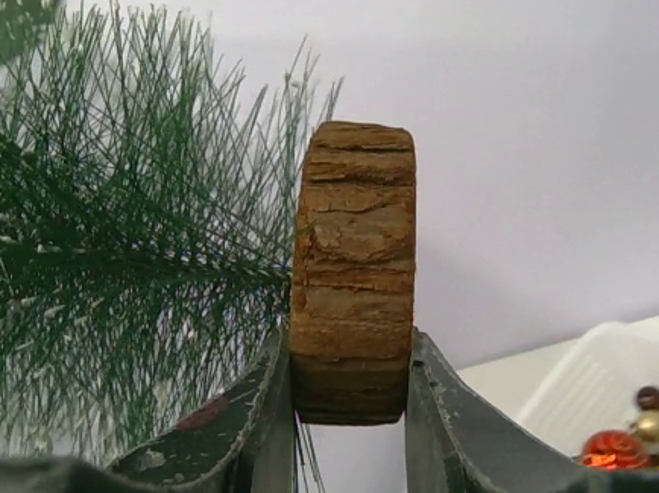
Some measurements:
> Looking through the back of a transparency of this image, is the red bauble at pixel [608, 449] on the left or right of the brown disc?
Left
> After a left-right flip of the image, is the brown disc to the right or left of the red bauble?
Right
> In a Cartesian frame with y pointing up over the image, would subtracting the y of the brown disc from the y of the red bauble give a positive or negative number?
Negative
